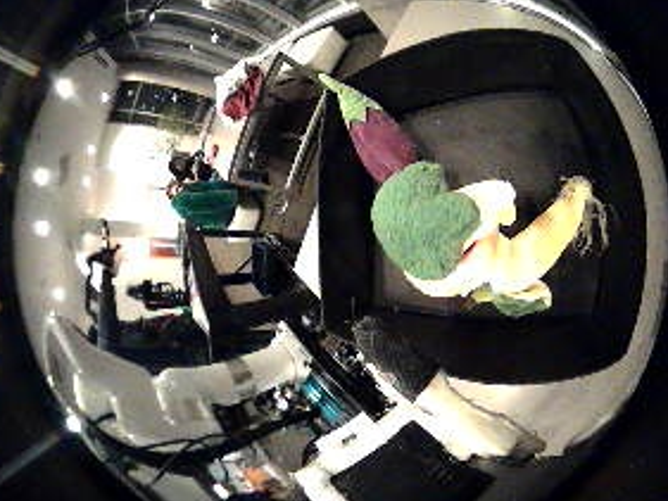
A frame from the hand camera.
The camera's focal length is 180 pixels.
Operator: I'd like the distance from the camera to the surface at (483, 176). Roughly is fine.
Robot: 19 centimetres
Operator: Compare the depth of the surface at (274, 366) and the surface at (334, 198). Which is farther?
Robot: the surface at (274, 366)
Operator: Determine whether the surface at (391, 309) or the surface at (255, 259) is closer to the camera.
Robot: the surface at (391, 309)
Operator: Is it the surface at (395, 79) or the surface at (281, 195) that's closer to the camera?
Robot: the surface at (395, 79)
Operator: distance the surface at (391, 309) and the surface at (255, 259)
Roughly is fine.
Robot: 132 centimetres
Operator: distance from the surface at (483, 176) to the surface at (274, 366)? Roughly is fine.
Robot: 55 centimetres
